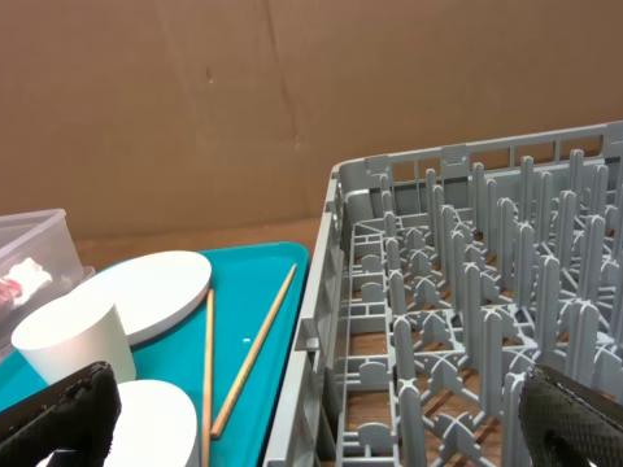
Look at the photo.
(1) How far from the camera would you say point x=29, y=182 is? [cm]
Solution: 72.2
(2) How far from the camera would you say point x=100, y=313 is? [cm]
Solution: 33.6
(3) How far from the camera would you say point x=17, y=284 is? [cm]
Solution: 48.6
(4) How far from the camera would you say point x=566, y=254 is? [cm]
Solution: 38.1
